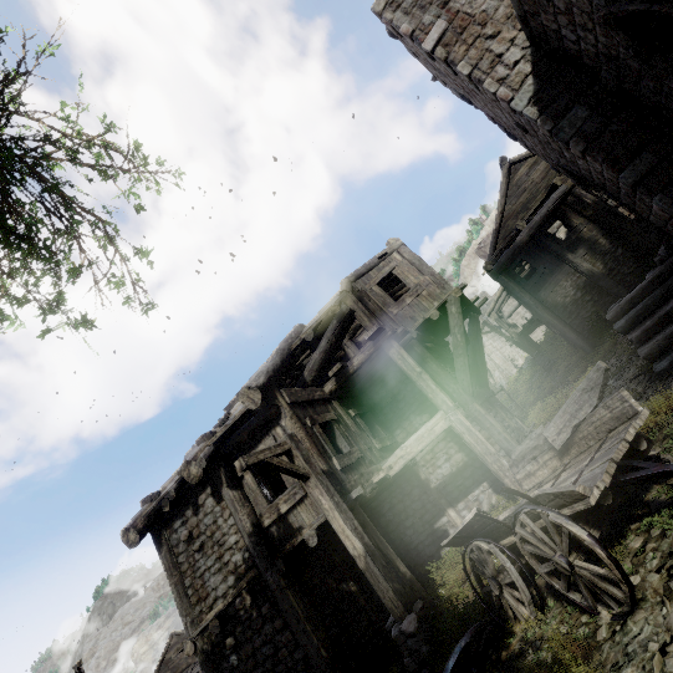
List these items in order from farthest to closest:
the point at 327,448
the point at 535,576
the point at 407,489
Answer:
the point at 407,489, the point at 327,448, the point at 535,576

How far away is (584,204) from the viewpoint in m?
17.5

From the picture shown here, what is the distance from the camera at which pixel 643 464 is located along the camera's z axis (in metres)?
4.15

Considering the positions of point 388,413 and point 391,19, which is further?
point 388,413

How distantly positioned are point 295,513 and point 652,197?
9.81 m

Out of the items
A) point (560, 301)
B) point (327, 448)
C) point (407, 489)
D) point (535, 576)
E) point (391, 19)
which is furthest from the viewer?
point (560, 301)

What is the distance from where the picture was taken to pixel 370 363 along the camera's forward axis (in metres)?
12.2

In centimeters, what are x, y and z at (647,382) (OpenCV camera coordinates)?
(647, 96, 803)

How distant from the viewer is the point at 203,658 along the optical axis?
30.5ft

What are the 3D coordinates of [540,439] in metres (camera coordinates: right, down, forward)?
(3.16, 1.59, 6.06)

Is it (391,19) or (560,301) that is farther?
(560,301)

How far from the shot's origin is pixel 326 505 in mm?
7295

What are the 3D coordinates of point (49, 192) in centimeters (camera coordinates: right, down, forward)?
(-157, -79, 222)

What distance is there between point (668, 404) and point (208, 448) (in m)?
8.90

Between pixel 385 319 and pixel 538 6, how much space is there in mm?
8711

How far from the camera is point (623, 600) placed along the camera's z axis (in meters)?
3.64

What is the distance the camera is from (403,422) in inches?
505

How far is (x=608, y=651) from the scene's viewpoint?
3.57 meters

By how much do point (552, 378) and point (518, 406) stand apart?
3.14m

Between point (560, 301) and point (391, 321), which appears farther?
point (560, 301)

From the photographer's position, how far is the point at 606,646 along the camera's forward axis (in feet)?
11.9

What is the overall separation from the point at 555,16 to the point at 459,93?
6.94m

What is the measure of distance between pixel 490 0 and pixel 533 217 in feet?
32.8
